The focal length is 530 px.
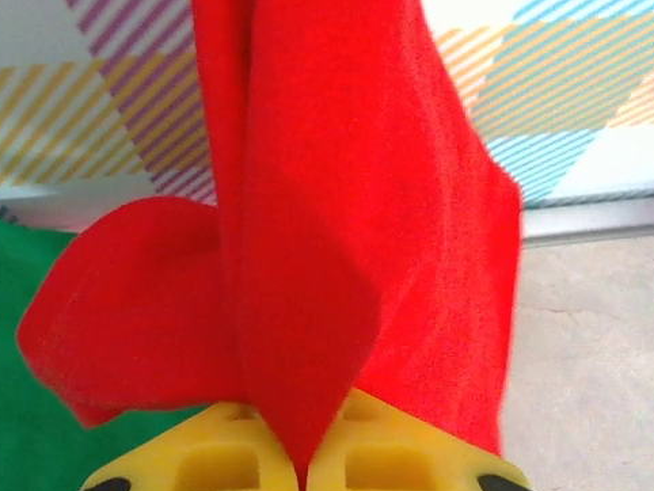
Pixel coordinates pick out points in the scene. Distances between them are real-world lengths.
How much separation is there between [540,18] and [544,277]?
0.18 metres

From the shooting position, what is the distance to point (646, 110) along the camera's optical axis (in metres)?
0.30

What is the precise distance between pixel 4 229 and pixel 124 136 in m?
0.09

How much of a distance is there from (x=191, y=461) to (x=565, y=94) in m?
0.27

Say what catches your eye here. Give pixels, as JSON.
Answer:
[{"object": "cloth", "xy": [333, 189]}]

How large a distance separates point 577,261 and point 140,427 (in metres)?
0.29

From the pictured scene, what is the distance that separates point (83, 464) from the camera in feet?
0.77

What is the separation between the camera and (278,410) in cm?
7.9

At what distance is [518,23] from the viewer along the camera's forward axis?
224 mm

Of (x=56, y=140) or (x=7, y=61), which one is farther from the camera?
(x=56, y=140)

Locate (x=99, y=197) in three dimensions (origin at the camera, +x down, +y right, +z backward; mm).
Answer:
(-28, -132, -301)

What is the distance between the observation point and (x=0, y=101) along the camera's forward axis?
0.722 ft

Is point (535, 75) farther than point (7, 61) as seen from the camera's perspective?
Yes

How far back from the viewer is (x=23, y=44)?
194mm

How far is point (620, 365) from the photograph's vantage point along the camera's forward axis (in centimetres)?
33.7

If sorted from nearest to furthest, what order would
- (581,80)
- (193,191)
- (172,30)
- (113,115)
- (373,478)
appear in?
1. (373,478)
2. (172,30)
3. (113,115)
4. (581,80)
5. (193,191)

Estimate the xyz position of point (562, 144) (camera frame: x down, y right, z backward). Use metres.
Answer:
(-0.060, 0.140, -0.321)

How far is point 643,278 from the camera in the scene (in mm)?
361
